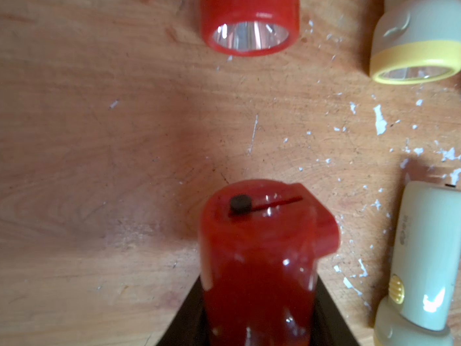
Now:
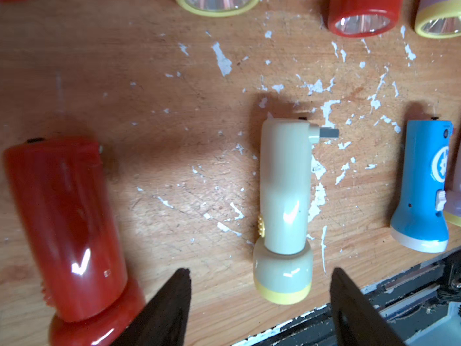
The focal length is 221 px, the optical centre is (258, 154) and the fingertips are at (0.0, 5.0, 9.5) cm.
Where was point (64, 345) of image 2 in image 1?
out of view
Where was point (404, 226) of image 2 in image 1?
out of view
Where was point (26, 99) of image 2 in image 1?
[228, 137]
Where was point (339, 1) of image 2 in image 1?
out of view
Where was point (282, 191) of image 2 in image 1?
[435, 260]
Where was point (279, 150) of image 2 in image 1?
[435, 217]
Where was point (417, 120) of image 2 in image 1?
out of view
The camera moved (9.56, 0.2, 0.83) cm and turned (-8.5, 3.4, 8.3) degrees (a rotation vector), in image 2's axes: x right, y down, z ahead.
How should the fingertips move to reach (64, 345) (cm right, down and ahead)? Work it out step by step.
In image 1: out of view, so can't triangulate
Depth by eye ≈ 11.4 cm
Right of the camera ≈ -10.1 cm
Down from the camera ≈ 9.3 cm
Offset = (right, down, depth) - fingertips = (-10.1, 9.3, 11.4) - (0.0, 5.0, 9.5) = (-10.1, 4.3, 1.9) cm
Between the fingers? no
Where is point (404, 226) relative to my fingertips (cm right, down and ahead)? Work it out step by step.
In image 1: out of view, so can't triangulate
Depth by eye ≈ 21.4 cm
Right of the camera ≈ 14.2 cm
Down from the camera ≈ 6.6 cm
Offset = (right, down, depth) - fingertips = (14.2, 6.6, 21.4) - (0.0, 5.0, 9.5) = (14.2, 1.6, 11.9) cm
Between the fingers? no
